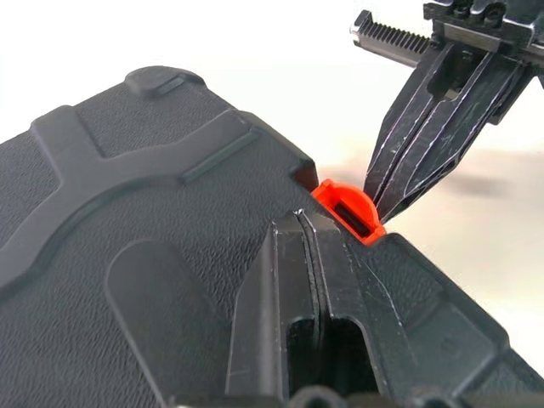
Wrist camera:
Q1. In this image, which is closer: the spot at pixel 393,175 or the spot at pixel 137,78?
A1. The spot at pixel 393,175.

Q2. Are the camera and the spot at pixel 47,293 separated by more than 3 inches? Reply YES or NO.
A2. YES.

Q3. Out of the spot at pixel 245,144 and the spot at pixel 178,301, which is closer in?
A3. The spot at pixel 178,301.

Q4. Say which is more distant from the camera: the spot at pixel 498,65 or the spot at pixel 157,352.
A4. The spot at pixel 498,65.

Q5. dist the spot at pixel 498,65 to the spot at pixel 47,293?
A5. 6.5 inches.

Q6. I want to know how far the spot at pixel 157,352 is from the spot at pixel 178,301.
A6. 0.6 inches.

